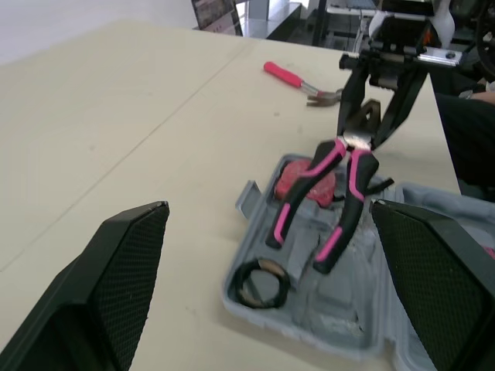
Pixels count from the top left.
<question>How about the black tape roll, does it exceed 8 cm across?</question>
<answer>no</answer>
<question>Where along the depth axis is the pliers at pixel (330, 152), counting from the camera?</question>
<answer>The pliers at pixel (330, 152) sits about 26.8 cm away.</answer>
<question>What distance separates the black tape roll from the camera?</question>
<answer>Depth: 25.1 cm.</answer>
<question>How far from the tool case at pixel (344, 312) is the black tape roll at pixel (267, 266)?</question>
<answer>The distance is about 6.9 cm.</answer>
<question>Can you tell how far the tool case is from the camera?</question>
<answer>Estimated at 23.6 cm.</answer>
